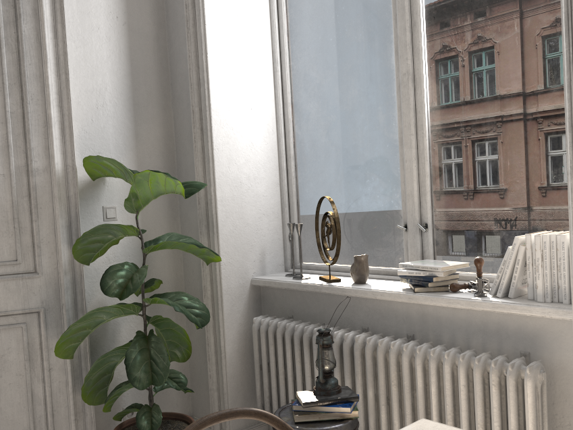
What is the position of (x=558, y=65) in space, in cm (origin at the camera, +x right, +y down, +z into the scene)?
(104, -57, 234)

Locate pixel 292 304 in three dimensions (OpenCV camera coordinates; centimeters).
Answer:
(3, 47, 316)

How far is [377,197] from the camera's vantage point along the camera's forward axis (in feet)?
9.86

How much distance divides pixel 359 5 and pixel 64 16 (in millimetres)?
1460

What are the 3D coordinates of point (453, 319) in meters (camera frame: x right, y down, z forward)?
(0.68, 0.43, 2.46)

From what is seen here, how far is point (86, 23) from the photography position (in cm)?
305

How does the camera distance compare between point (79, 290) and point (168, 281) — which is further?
point (168, 281)

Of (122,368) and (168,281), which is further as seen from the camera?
(168,281)

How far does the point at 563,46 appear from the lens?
5.99 feet

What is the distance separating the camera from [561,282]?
2.15m

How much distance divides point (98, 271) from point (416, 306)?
5.28ft

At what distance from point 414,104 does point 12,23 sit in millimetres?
1965

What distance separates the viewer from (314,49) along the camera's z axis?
128 inches

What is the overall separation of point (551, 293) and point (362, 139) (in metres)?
1.24

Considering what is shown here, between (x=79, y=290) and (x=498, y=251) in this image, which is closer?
(x=498, y=251)

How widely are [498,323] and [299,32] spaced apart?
1.90 metres

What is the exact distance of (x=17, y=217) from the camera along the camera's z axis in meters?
2.88

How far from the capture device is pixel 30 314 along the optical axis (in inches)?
114

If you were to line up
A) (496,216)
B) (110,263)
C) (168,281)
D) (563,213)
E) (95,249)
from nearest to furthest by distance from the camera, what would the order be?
1. (563,213)
2. (496,216)
3. (95,249)
4. (110,263)
5. (168,281)

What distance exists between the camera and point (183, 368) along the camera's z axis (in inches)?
134

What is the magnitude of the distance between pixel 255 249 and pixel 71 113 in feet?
3.91

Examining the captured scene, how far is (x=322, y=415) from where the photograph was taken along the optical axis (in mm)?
2263

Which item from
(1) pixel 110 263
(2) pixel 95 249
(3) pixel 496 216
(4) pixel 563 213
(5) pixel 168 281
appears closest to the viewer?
(4) pixel 563 213
